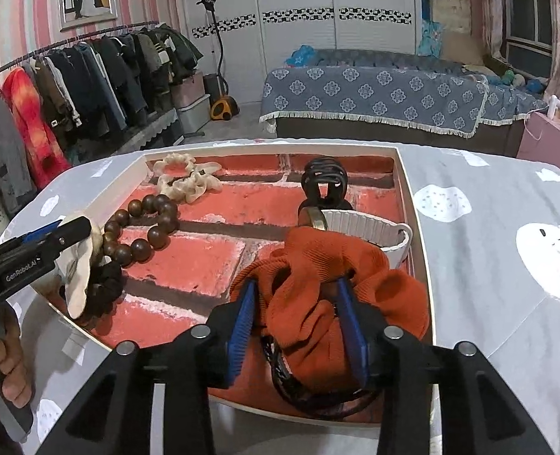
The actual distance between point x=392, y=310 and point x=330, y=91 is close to 134.8 cm.
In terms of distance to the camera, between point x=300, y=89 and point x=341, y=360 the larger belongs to point x=300, y=89.
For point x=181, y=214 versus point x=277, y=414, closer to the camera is point x=277, y=414.
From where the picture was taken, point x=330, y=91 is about 119.2 cm away.
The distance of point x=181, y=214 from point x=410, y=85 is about 134.9 cm.
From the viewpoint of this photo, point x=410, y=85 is 106.8 cm away.
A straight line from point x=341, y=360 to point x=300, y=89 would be 137.3 cm long.
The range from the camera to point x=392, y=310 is 9.4 cm.
